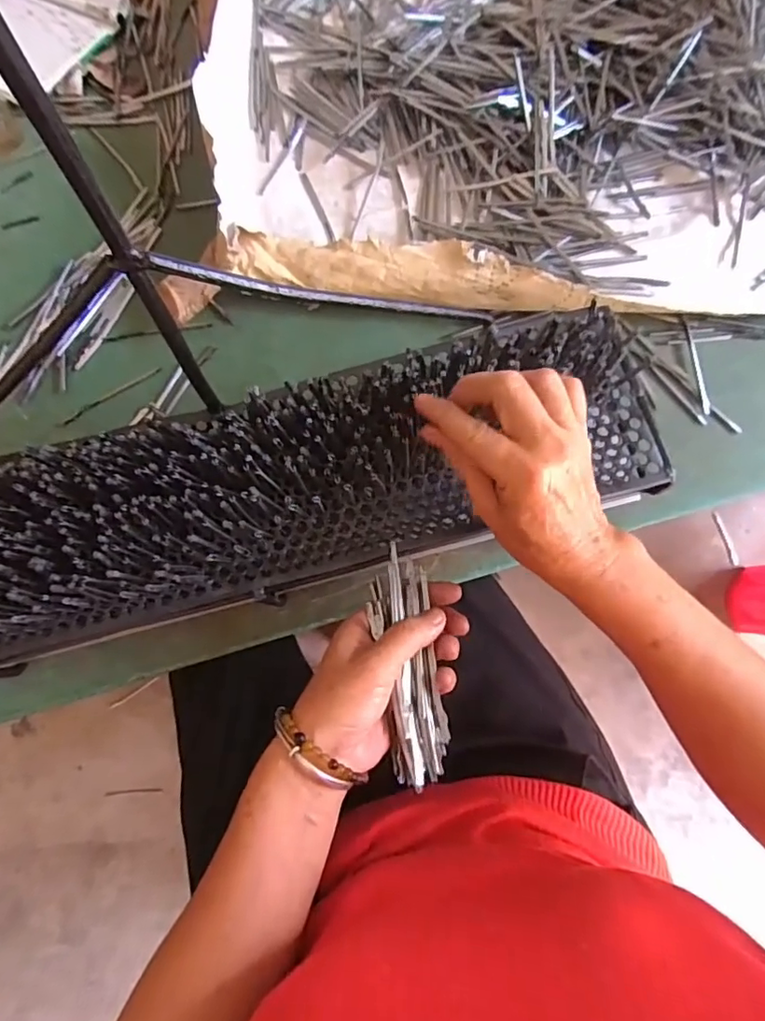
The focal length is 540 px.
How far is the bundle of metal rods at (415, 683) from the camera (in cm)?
33.9
